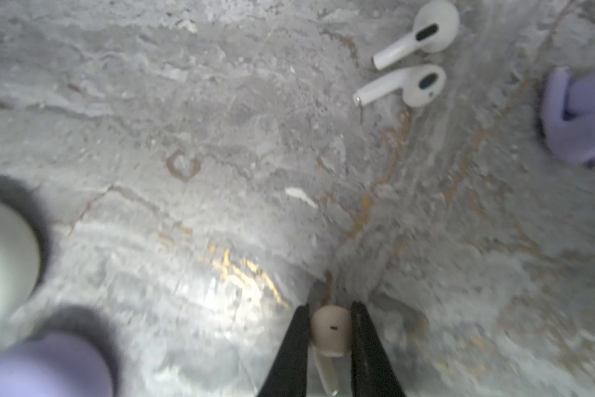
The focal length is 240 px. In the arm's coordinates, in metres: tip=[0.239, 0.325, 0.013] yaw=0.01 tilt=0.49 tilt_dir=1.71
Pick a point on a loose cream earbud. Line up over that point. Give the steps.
Loose cream earbud: pixel (330, 329)
Where the gripper would land: (328, 312)
Gap right in the image: about 0.002 m
Gap up in the image: about 0.005 m (measured in the arm's xy plane; from this camera angle, the point appears below the landing spot)
Image right, in the arm's axes = (cos(yaw), sin(yaw)) = (cos(0.01), sin(0.01)) = (1.000, 0.010)
Image up, in the arm's axes = (-sin(yaw), cos(yaw)) = (-0.010, 1.000)
Move = gap right * image right + gap up * image up = 0.002 * (1.000, 0.010) + 0.005 * (-0.010, 1.000) = (0.002, 0.005) m
Goal = tip + move = (0.239, 0.325) + (0.002, 0.005) = (0.241, 0.330) m
Distance to move = sqrt(0.002^2 + 0.005^2) = 0.005 m
Lined up to begin with (within 0.02 m)? 0.005 < 0.02, so yes
